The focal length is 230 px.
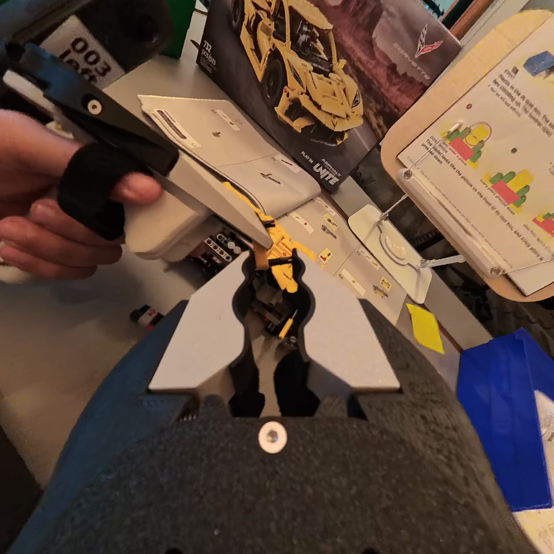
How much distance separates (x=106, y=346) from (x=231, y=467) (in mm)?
186

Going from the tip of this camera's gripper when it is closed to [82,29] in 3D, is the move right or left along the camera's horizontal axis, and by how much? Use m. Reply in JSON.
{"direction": "left", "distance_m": 0.107}

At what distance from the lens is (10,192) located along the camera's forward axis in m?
0.122

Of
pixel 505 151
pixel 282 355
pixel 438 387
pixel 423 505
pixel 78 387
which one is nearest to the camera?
pixel 423 505

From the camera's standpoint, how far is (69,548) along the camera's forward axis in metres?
0.037

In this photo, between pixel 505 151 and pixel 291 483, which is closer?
pixel 291 483

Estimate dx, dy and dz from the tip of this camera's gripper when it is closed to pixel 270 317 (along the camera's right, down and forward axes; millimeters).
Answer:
(-6, 60, 106)

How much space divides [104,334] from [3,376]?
55 millimetres

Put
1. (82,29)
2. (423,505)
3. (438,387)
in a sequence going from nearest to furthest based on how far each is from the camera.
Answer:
1. (423,505)
2. (438,387)
3. (82,29)

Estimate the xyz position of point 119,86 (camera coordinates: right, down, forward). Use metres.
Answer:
(-0.225, -0.272, 0.332)

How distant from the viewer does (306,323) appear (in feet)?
0.273

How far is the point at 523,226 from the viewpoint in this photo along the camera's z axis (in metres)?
0.329

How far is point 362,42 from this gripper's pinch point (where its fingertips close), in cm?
41.2

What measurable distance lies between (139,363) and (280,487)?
5.1 centimetres

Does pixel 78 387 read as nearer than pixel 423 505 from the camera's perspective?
No

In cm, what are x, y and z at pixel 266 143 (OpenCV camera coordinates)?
(-2.1, -26.0, 45.4)

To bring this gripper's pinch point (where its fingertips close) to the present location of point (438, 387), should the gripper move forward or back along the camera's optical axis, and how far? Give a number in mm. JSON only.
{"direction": "back", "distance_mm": 89}

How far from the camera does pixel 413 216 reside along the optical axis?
2751 millimetres

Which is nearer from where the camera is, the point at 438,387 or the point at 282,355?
the point at 438,387

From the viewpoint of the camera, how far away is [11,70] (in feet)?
0.363

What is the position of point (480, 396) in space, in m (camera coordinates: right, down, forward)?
(0.297, 0.174, 0.338)

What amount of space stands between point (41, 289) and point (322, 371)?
0.736 ft

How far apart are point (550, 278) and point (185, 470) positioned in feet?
1.624

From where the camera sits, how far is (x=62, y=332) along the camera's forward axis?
0.173 metres

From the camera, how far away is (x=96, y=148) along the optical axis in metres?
0.105

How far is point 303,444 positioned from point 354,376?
0.080 ft

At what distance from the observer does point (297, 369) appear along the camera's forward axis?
0.836 feet
